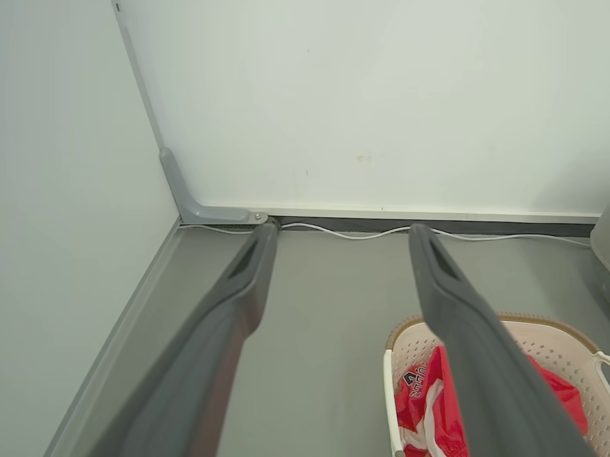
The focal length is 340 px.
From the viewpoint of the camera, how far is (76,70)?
420mm

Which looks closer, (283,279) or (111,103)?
(111,103)

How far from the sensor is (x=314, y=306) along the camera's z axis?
1.985 ft

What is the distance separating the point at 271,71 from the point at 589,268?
0.738 meters

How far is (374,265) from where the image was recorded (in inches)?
26.36

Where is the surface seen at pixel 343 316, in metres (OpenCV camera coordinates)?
(0.068, 0.156, 0.586)

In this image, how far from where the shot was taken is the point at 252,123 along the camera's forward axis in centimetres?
61.3

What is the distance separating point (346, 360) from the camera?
52.5cm

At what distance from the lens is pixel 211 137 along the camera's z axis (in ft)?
2.088

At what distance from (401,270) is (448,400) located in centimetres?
31.4

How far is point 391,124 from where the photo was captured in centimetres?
59.4

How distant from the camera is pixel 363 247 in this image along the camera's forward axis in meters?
0.709

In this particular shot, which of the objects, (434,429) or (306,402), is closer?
(434,429)

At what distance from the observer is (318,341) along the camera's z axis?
55.3cm

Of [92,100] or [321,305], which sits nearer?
[92,100]

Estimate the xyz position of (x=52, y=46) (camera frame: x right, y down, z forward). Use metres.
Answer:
(-0.291, -0.210, 0.381)

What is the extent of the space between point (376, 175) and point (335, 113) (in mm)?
154

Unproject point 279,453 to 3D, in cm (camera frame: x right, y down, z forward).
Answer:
(-3.3, 29.4, 43.7)

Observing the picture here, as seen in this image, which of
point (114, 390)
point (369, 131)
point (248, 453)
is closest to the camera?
point (248, 453)

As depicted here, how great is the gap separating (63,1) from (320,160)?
17.22 inches

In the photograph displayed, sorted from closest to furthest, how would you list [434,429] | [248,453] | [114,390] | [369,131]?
[434,429] < [248,453] < [114,390] < [369,131]

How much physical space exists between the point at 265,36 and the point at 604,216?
2.145 feet

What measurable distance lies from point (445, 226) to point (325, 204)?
0.891ft
